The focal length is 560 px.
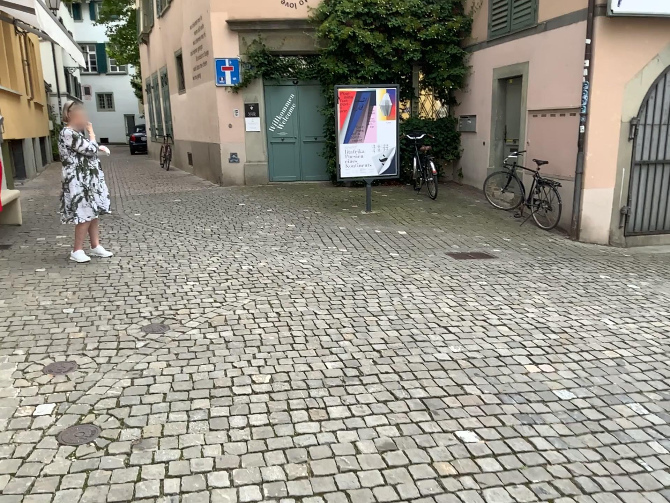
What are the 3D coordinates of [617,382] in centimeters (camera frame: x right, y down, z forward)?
(172, 78, 332)

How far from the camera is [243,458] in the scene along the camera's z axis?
2422 millimetres

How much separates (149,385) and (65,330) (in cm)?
111

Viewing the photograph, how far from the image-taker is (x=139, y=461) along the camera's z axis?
2385 mm

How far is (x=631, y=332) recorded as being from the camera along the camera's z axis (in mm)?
4121

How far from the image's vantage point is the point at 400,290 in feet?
16.1

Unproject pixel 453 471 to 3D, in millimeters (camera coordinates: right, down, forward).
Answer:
(524, 933, 2365)

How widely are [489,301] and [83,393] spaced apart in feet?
10.5

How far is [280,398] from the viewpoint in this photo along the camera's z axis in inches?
116

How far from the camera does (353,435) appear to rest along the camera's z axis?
104 inches

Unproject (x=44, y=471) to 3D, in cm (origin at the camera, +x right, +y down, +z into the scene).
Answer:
(-117, 90, 229)

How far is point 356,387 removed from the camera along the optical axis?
3098 mm

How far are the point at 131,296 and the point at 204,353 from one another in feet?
4.52

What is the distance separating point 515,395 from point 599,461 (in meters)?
0.62

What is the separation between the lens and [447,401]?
2986mm

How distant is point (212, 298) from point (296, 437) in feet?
7.04

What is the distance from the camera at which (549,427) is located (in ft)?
9.14
